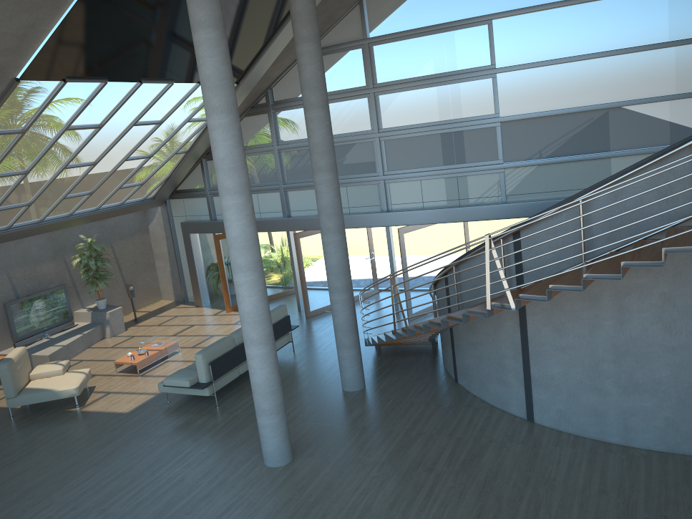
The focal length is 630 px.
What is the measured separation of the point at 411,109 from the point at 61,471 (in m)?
8.85

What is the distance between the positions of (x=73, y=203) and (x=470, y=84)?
28.0ft

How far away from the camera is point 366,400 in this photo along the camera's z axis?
963 cm

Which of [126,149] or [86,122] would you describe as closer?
[86,122]

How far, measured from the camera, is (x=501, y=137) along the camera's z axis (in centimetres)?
1215

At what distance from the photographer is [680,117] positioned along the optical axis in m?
11.2

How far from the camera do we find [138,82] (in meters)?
10.3

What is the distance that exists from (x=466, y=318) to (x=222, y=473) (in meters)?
3.68

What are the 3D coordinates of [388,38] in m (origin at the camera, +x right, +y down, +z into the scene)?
(0.84, -4.35, 12.50)

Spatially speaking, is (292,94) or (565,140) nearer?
(565,140)

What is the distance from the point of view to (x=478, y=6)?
38.7 feet

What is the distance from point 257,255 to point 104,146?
19.0 ft

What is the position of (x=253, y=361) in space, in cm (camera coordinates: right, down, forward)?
(-113, 125, 775)

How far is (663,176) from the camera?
6.58 m

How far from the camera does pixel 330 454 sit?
8.14 metres

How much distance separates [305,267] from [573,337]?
7.66 meters

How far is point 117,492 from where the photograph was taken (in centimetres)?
790

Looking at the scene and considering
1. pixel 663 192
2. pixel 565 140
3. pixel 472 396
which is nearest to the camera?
pixel 663 192

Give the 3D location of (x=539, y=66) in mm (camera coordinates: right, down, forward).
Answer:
(3523, -3523, 11609)

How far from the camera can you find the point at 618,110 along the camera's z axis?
1144 cm

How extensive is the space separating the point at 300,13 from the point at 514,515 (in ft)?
22.8

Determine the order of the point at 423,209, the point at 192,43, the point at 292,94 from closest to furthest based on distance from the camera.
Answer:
the point at 192,43
the point at 423,209
the point at 292,94

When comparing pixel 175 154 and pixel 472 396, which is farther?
pixel 175 154
